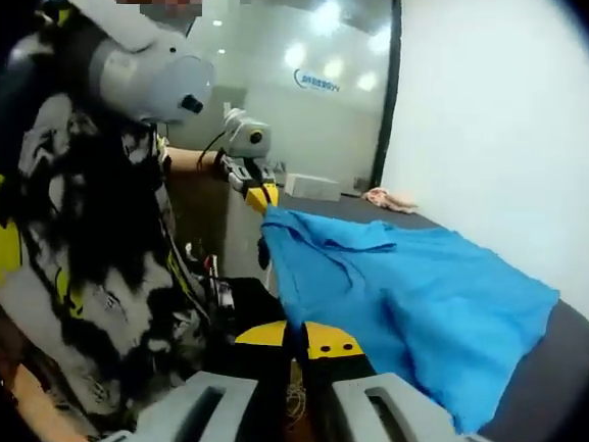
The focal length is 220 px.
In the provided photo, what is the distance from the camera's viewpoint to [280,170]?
1058 mm

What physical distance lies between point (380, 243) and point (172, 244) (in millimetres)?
345

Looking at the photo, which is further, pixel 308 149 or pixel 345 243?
pixel 308 149

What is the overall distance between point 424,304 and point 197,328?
27.2 centimetres

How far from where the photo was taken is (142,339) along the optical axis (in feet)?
0.468

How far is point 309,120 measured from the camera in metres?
0.992

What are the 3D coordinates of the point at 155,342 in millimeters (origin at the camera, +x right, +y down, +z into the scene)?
(-138, 120, 156)

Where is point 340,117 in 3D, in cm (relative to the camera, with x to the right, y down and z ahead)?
(23.7, -53.8, 101.7)

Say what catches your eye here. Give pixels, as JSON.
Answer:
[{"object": "grey headset", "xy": [142, 75]}, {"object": "glass wall", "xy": [321, 80]}, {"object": "table", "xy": [545, 376]}]

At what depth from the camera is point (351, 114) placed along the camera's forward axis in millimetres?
1023

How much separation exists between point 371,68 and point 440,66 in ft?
1.362

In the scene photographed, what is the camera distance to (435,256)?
0.353m

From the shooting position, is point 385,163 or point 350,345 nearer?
point 350,345

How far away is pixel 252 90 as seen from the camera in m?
0.875

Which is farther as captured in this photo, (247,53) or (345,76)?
(345,76)

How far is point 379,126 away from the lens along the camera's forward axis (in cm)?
108.0

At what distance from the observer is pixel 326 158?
1085 mm

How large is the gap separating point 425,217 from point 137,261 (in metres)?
0.956
